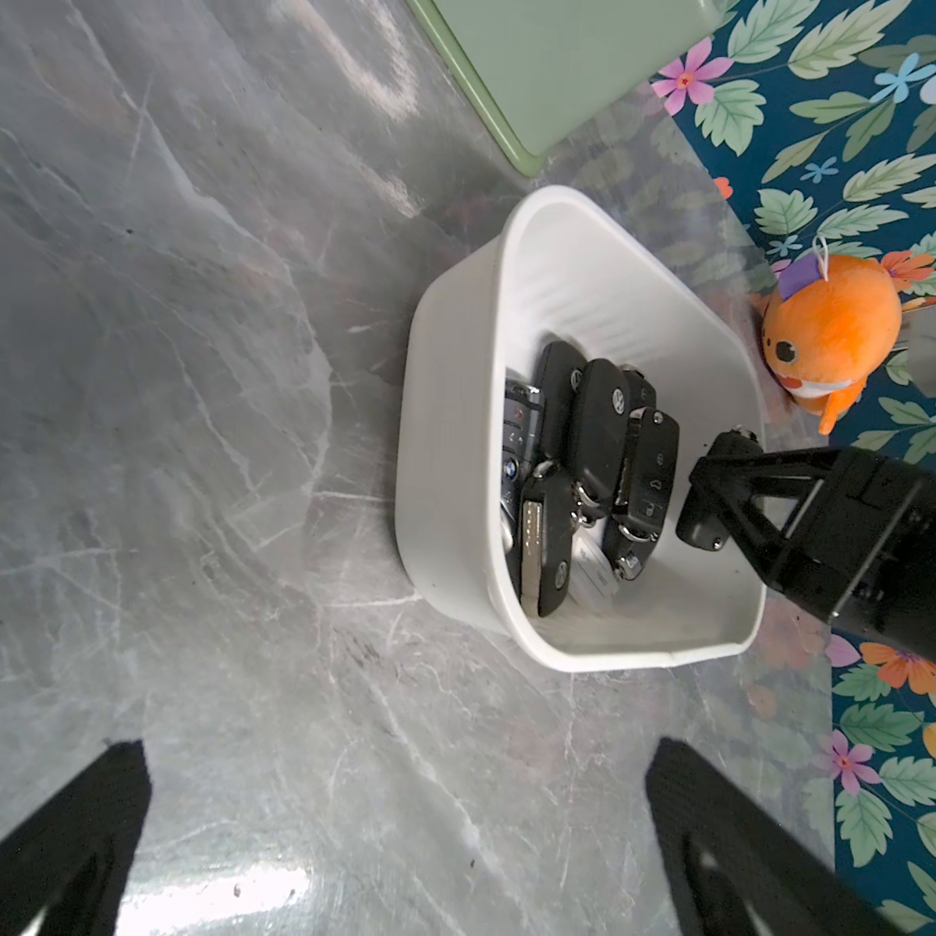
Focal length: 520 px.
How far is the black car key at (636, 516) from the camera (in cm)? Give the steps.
Real span ≈ 9.2 cm
Edges: (623, 579), (660, 411)
Apparent span = √((660 − 623)² + (579 − 411)²) = 172 px
Depth = focal length × real span ÷ apparent span = 520 × 9.2 ÷ 172 = 27.8 cm
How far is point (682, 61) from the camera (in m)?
0.41
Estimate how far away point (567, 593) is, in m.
0.26
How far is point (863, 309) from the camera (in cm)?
43.7
